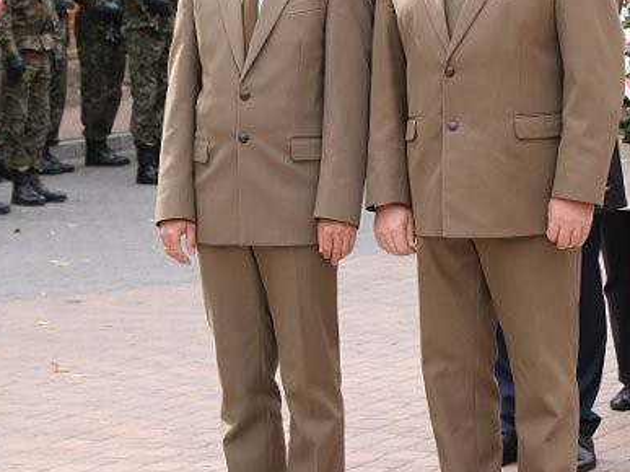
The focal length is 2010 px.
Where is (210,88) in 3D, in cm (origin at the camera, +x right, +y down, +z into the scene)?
(-31, -44, 603)

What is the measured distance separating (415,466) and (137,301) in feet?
13.2

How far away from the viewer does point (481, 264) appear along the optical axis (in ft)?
19.1

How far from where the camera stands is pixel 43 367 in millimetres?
9520

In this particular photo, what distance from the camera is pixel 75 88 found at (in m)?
21.5

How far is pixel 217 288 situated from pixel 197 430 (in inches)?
85.0

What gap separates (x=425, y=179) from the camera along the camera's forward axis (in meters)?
5.77

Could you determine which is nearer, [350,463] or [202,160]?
[202,160]

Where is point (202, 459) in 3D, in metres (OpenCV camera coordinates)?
(-0.42, 0.84, 7.65)

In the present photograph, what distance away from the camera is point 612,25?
222 inches

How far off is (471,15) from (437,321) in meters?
0.90

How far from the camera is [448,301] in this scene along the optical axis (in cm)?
584

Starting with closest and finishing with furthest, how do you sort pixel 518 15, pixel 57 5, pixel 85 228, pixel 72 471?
pixel 518 15, pixel 72 471, pixel 85 228, pixel 57 5

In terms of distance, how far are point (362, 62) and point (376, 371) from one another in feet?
11.5

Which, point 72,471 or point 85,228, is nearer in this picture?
point 72,471

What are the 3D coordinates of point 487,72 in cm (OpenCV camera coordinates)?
(49, -46, 566)

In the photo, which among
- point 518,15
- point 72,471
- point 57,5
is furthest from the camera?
point 57,5

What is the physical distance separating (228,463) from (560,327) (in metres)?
1.10

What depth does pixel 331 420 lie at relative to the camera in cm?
597

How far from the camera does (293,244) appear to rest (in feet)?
19.3

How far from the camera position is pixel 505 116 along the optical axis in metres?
5.65

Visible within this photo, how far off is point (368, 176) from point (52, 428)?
2.82 meters
